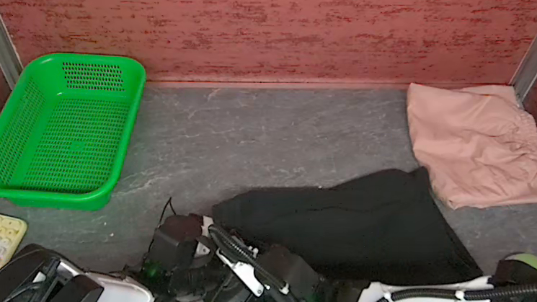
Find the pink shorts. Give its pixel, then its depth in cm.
(483, 148), 107.1 cm
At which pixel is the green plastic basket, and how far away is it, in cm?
(63, 134), 113.6 cm
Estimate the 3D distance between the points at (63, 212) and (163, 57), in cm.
41.5
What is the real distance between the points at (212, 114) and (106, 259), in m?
0.400
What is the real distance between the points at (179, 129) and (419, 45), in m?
0.573
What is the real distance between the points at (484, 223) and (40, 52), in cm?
102.2
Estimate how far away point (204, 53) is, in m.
1.190
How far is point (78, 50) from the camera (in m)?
1.197
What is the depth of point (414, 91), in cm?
116.5
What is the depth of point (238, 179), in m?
1.071
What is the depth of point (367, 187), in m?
1.046
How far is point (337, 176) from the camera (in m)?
1.079
